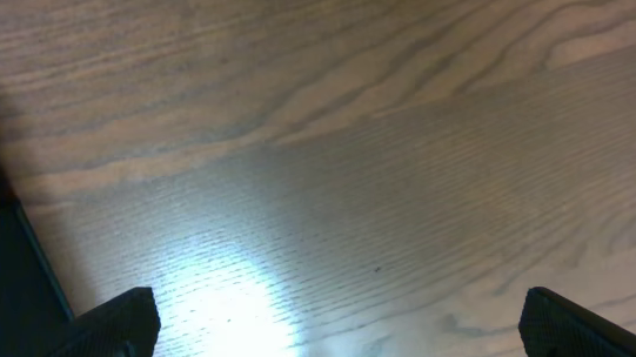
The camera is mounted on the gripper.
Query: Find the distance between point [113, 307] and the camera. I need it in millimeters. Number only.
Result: 82
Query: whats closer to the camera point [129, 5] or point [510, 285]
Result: point [129, 5]
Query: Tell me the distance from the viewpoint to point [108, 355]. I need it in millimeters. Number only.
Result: 79
